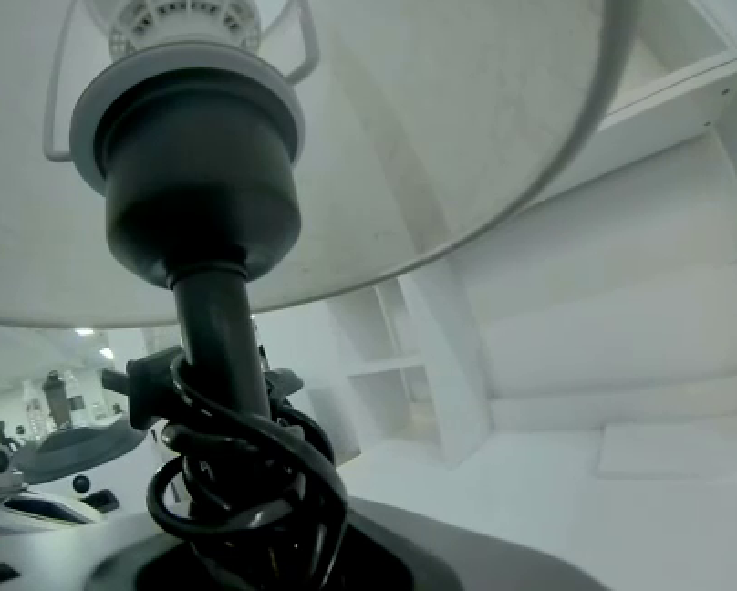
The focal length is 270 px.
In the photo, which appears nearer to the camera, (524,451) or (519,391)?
(524,451)

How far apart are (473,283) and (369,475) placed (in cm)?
55.2

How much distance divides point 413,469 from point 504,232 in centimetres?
59.8

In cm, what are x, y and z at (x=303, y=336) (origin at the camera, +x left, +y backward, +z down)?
(29.3, -123.9, 18.7)

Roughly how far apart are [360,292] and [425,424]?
46.5 centimetres

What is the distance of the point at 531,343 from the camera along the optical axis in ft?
2.153

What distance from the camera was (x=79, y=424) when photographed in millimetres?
568

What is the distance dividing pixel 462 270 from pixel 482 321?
14.3 cm

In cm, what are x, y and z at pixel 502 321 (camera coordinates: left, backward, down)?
(-34.0, -70.6, 5.8)

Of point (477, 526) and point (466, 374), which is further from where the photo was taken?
point (466, 374)

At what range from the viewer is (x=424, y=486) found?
19.98 inches

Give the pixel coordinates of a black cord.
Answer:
[245,500]

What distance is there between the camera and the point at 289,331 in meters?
1.318

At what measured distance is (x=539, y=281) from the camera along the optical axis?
63.9 cm

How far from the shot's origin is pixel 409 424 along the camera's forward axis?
86.1 centimetres

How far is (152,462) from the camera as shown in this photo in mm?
578

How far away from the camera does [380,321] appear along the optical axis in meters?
0.903
